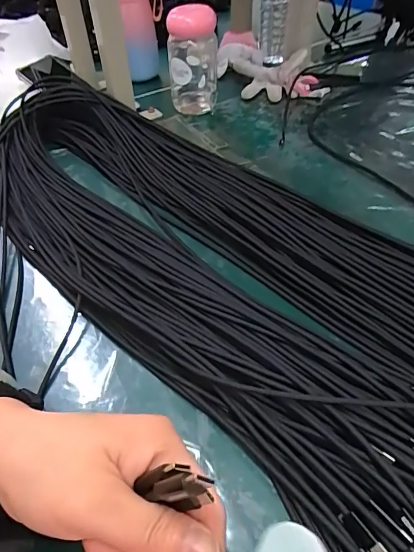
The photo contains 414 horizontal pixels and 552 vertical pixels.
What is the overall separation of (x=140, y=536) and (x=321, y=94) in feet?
2.32

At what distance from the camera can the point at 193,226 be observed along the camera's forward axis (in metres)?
0.44

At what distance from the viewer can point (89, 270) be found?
37.8 centimetres

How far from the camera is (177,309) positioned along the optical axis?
33.1cm

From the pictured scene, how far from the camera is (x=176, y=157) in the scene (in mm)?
514

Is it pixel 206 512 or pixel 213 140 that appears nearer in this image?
pixel 206 512

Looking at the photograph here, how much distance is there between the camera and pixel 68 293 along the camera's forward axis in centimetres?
37.4

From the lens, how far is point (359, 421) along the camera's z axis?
25.2 centimetres

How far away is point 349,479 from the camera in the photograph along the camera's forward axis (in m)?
0.24

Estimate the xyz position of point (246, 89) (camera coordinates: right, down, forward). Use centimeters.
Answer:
(6.4, -31.3, 69.6)

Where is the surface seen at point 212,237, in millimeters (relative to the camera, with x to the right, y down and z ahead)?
(5, -40, 428)

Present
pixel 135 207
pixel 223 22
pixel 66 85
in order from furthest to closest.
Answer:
pixel 223 22 → pixel 66 85 → pixel 135 207

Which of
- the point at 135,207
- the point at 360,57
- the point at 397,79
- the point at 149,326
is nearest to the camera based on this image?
the point at 149,326

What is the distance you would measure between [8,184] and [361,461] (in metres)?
0.46

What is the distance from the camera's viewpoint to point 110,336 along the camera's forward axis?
344mm

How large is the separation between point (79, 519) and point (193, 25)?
61.6 centimetres

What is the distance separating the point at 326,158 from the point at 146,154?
9.41 inches

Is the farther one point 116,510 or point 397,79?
point 397,79

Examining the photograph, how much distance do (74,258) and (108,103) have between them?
295 mm

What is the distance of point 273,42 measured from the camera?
78.0cm

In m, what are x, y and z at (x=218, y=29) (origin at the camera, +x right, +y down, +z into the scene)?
(0.026, -0.617, 1.035)

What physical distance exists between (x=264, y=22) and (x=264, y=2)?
0.03m
